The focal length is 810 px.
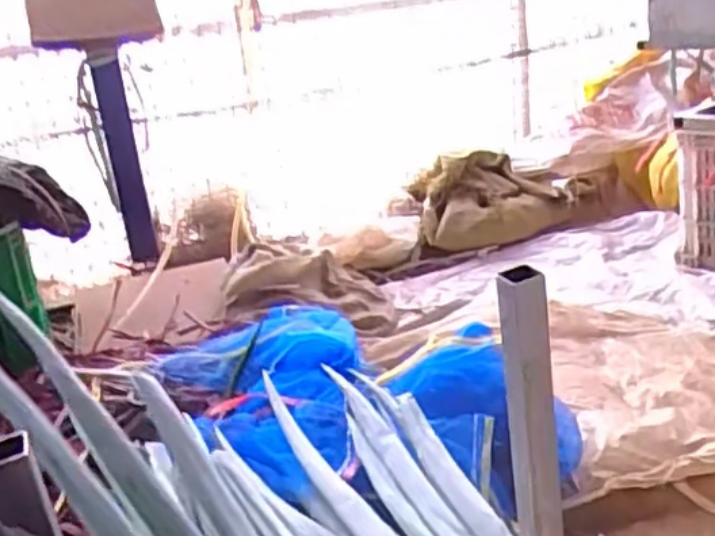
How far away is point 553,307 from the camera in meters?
1.49

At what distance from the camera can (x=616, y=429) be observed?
1.11 metres

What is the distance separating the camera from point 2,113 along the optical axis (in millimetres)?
1556

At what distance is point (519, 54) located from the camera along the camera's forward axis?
1.79 meters

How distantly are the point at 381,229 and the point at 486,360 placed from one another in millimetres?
698

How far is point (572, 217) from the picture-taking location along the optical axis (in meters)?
1.85

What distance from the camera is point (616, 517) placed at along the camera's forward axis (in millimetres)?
996

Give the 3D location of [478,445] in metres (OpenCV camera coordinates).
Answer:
(0.141, 0.207, 0.939)

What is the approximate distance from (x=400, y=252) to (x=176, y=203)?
0.48m

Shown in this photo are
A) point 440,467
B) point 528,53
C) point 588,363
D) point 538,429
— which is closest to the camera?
point 538,429

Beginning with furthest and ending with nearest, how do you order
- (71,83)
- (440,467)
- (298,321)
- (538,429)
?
(71,83)
(298,321)
(440,467)
(538,429)

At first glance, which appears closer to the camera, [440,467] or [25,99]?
[440,467]

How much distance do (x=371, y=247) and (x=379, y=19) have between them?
1.587 ft

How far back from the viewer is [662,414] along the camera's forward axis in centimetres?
114.4

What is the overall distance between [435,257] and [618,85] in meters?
0.65

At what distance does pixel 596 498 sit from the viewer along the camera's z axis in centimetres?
101.4

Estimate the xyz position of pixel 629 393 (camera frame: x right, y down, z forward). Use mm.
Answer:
(421, 194, 1236)

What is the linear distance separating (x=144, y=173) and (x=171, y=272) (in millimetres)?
203

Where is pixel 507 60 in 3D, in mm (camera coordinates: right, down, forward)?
(334, -464, 1786)

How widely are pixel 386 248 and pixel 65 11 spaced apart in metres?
0.77

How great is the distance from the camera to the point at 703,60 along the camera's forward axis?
1658 mm

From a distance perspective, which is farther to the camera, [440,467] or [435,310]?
[435,310]

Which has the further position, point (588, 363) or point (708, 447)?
point (588, 363)
